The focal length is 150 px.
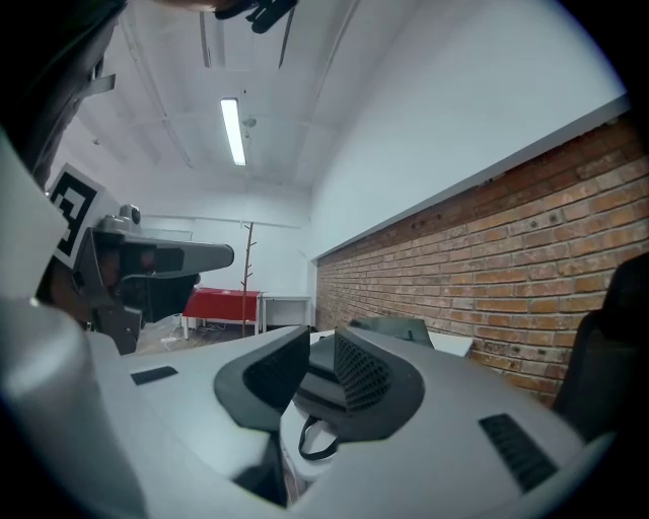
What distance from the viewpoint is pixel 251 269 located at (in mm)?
2889

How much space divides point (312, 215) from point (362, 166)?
74.15 inches

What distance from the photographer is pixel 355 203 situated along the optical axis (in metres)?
1.41

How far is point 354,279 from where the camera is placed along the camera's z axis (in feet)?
5.33

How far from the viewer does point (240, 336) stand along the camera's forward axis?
2.21 metres

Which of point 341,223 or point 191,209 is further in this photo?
point 191,209

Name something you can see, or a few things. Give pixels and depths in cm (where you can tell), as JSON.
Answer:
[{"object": "thin coat rack", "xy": [246, 274]}, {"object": "red cabinet", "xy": [221, 305], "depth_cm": 195.6}]

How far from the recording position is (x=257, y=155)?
2.58 metres

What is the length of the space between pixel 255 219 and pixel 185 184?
1901 millimetres

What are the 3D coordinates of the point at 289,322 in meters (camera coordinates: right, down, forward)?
(-0.634, 1.361, 2.894)

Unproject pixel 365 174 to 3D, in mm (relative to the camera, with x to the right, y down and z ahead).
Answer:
(393, -711, 1246)

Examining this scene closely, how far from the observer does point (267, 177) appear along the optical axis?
3.12 metres

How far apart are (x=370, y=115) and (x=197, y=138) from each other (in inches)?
123.56

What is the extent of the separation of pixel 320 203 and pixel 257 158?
165.5 cm

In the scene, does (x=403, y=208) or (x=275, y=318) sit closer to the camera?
(x=403, y=208)

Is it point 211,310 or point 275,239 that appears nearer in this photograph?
point 211,310

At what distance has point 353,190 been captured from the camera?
1470 millimetres

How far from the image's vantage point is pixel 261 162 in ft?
9.09
